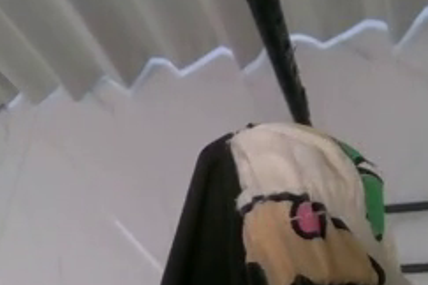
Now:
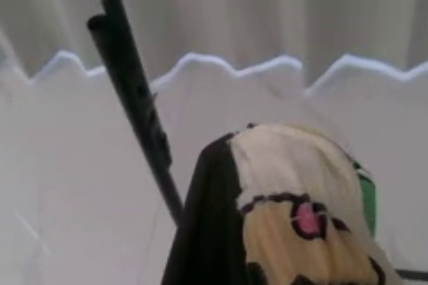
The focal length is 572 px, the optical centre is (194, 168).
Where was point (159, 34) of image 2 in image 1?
[244, 23]
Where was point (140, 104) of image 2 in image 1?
[286, 57]
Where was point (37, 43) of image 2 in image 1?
[130, 54]
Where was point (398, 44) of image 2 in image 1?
out of view
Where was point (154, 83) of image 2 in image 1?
[245, 70]
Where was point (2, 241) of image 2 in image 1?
[138, 237]
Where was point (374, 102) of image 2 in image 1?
out of view
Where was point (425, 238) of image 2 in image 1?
out of view
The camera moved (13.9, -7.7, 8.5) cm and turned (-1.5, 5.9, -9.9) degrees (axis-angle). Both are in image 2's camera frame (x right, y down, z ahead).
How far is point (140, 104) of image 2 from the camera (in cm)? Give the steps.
In image 1: (286, 57)
Lens distortion: small
Without the rotation = (286, 57) rotated by (1.5, -5.9, 9.9) degrees = (246, 55)
Shift in x = 246 − 140 = 106 px
Pixels from centre = 246 − 194 = 52 px
Depth = (focal length × move right − pixels from centre × move ahead) ÷ shift = (572 × 13.9 − 52 × 8.5) ÷ 106 = (7950.8 − 442) ÷ 106 = 7508.8 ÷ 106 = 70.8 cm
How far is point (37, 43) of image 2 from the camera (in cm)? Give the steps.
In image 1: (130, 54)
Lens distortion: small
Without the rotation = (130, 54) rotated by (1.5, -5.9, 9.9) degrees = (92, 22)
Shift in x = 92 − 37 = 55 px
Pixels from centre = 92 − 194 = -102 px
Depth = (focal length × move right − pixels from centre × move ahead) ÷ shift = (572 × 13.9 − (-102) × 8.5) ÷ 55 = (7950.8 − (-867)) ÷ 55 = 8817.8 ÷ 55 = 160.3 cm
